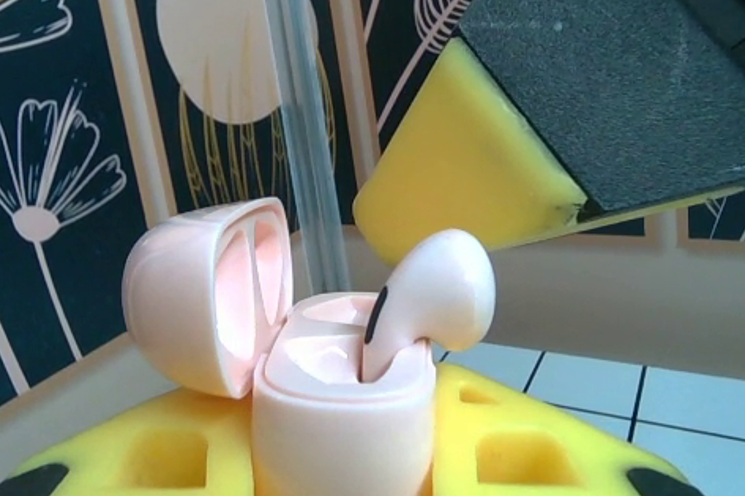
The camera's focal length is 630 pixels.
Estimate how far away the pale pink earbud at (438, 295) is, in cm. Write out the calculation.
Actual size ≈ 1.7 cm
Endpoints: (368, 320), (493, 276)
Size in pixels = √((493 − 368)² + (320 − 276)²) = 133 px
Depth = focal length × actual size / size in pixels = 630 × 1.7 / 133 = 8.1 cm
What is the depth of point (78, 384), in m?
0.568
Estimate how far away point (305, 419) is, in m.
0.061
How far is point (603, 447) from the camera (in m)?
0.066
